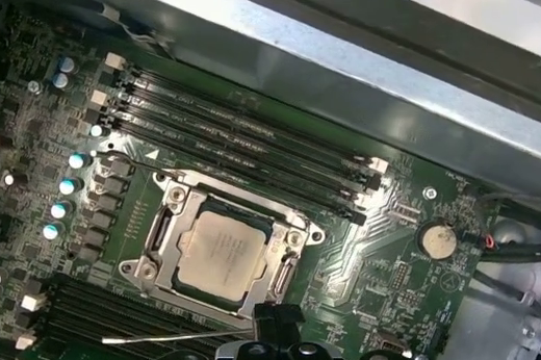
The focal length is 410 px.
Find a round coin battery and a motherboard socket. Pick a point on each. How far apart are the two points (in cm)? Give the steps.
Round coin battery: at (438, 239), depth ≈ 23.6 cm
Motherboard socket: at (219, 251), depth ≈ 23.0 cm
Gap in the image plane ≈ 12.6 cm
Depth gap = 23.6 − 23.0 = 0.6 cm
Total distance = √(gap in the image plane² + depth gap²) = √(12.6² + 0.6²) = 12.6 cm
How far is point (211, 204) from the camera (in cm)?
23.2
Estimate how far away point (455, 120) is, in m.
0.09
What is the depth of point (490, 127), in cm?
8.6
